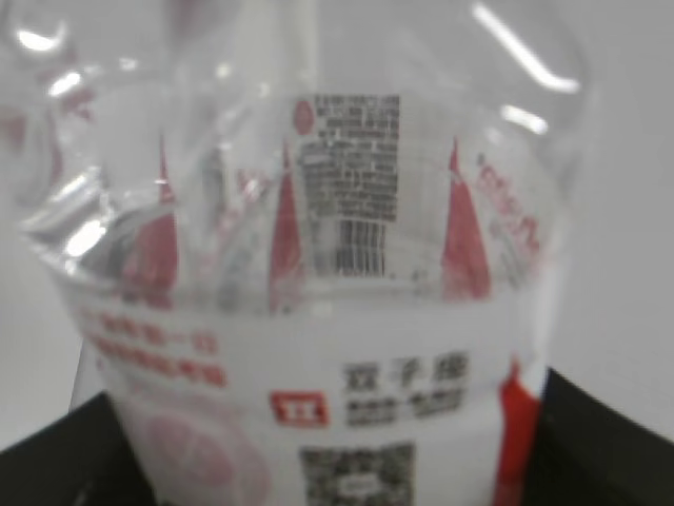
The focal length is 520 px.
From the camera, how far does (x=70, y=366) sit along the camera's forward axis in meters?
0.309

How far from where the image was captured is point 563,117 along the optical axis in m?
0.321

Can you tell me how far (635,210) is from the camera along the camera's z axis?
0.308 metres

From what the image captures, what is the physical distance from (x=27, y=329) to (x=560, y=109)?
0.354 m

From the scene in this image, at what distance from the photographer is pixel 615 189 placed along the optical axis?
0.313 meters

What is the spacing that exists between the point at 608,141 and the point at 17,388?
1.263 ft

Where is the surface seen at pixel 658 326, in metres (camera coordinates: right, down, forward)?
(0.178, 0.051, 0.290)

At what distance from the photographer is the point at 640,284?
29.7 cm

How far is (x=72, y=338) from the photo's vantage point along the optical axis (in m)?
0.314

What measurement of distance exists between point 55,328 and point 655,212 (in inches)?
14.39

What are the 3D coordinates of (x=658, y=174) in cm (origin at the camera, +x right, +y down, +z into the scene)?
(19.1, -3.6, 31.3)

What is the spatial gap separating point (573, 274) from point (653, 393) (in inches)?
2.92

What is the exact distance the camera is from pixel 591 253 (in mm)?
304

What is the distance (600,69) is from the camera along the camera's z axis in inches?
13.14

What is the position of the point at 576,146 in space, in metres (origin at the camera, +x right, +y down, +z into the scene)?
(0.144, -0.053, 0.316)

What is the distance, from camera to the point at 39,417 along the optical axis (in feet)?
0.988

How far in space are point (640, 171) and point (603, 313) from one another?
0.091 m
